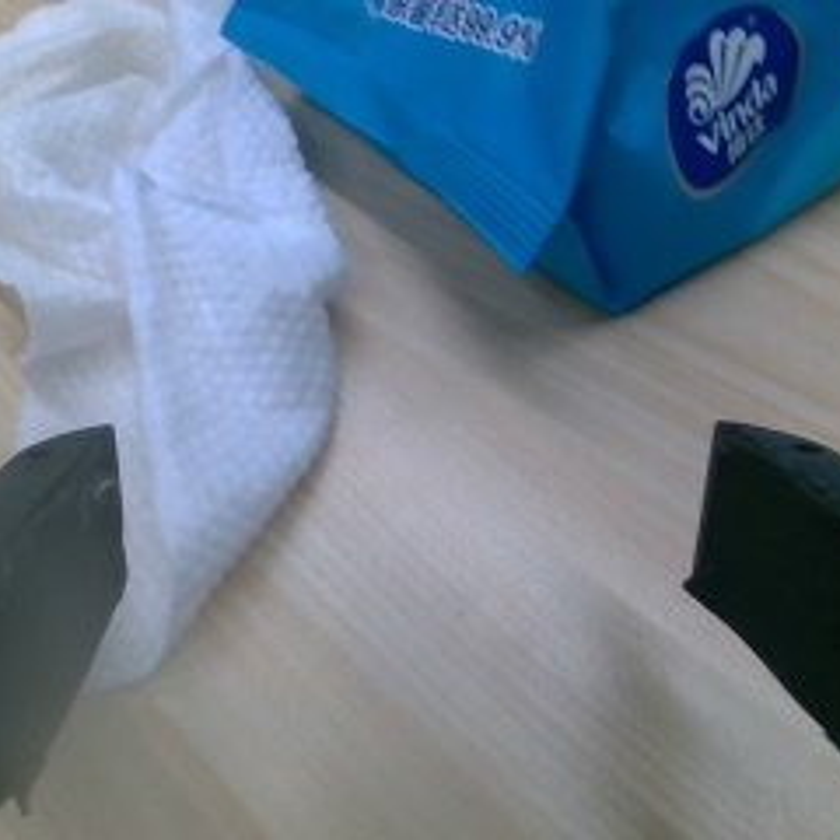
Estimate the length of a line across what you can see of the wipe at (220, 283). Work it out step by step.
True size ≈ 7.5 cm
Edges: (22, 373), (331, 233)
Size in the image = √((331 - 22)² + (373 - 233)²) = 339 px
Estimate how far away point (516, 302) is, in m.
0.16
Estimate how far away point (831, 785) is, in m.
0.11
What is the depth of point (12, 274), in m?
0.17
